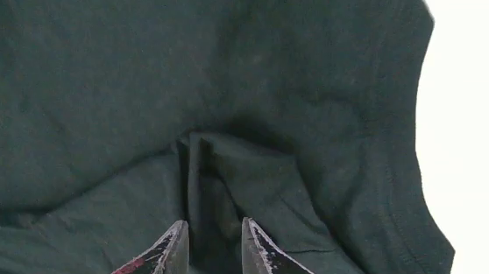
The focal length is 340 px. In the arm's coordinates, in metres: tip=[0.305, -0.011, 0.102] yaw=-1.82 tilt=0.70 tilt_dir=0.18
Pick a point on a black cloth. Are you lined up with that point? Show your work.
Black cloth: at (124, 101)
Spot straight below the gripper: (257, 183)
Gap right in the picture ≈ -0.096 m
Gap up in the picture ≈ 0.050 m
Picture right, in the arm's axes = (cos(yaw), sin(yaw)) = (cos(-1.82), sin(-1.82)) = (-0.247, -0.969)
Picture up, in the arm's axes = (-sin(yaw), cos(yaw)) = (0.969, -0.247)
Move = gap right × picture right + gap up × picture up = -0.096 × (-0.247, -0.969) + 0.050 × (0.969, -0.247) = (0.072, 0.081) m
Goal = tip + move = (0.305, -0.011) + (0.072, 0.081) = (0.377, 0.070) m
Distance to move = √(0.072² + 0.081²) = 0.108 m
Lined up (within 0.02 m)? 0.108 ≥ 0.02, so no
